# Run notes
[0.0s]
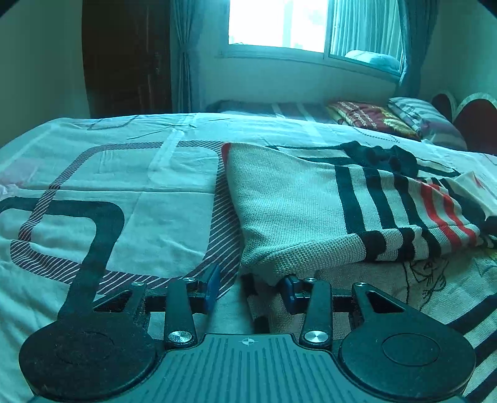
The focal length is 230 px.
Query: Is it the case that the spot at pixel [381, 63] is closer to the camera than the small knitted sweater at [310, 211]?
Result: No.
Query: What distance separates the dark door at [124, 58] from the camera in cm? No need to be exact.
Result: Maybe 137 centimeters.
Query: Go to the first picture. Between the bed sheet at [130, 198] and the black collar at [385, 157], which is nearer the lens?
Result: The bed sheet is in front.
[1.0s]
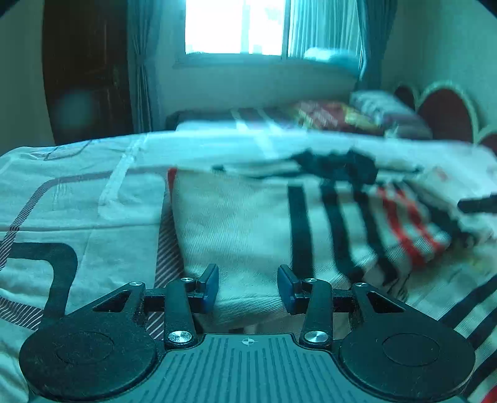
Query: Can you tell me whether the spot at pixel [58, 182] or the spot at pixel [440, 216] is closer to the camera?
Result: The spot at pixel [440, 216] is closer.
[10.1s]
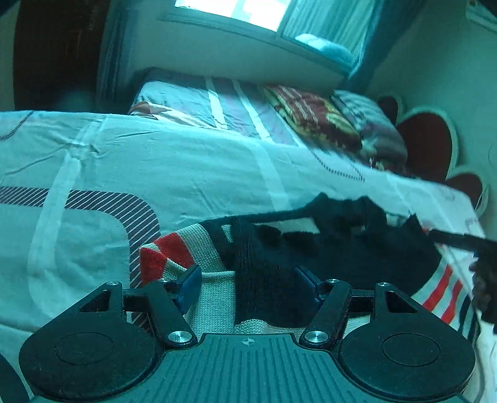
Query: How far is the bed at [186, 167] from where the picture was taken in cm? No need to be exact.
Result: The bed at [186, 167] sits about 23 centimeters away.
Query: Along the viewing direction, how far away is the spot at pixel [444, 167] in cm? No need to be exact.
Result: 126 centimeters.
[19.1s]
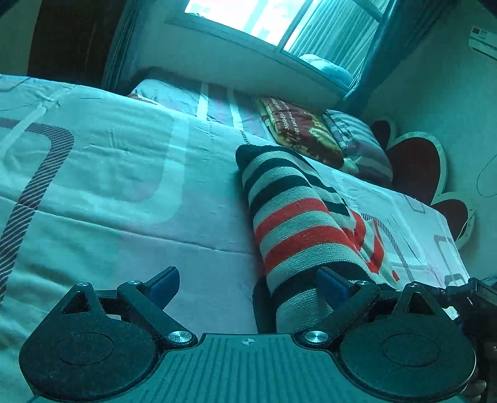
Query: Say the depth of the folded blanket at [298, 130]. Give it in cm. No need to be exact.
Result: Roughly 124 centimeters.
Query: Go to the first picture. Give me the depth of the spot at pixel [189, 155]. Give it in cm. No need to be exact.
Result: It's 28 centimeters away.
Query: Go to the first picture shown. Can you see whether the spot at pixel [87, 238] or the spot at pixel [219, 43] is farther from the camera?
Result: The more distant is the spot at pixel [219, 43].
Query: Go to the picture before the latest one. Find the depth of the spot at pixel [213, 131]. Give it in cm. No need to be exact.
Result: 30 centimeters.
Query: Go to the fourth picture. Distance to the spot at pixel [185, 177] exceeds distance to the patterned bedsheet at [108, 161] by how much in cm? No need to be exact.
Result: Approximately 4 centimeters.
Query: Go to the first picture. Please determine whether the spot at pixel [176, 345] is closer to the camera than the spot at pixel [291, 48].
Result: Yes.
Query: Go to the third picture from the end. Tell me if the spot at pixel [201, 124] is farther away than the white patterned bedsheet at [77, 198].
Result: Yes.
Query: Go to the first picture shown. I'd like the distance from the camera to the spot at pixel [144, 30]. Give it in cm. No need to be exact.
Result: 124 centimeters or so.
